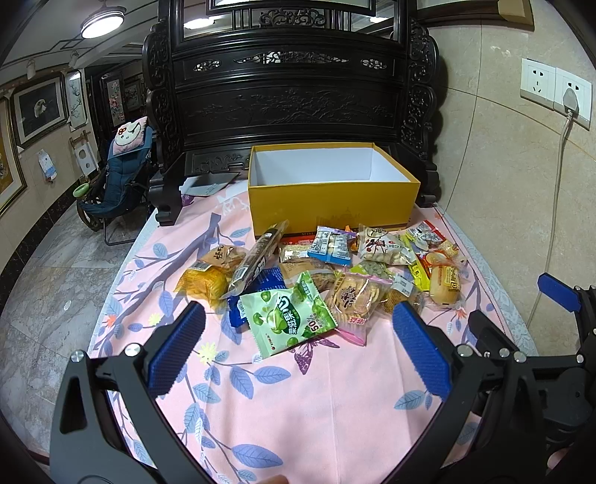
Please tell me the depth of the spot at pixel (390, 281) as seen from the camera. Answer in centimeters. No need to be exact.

approximately 30cm

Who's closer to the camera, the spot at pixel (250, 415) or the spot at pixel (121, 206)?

the spot at pixel (250, 415)

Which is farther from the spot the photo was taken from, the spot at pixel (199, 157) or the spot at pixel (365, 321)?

the spot at pixel (199, 157)

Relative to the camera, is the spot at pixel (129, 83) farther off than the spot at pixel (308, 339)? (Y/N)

Y

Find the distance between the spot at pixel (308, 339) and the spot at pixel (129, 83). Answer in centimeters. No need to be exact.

approximately 607cm

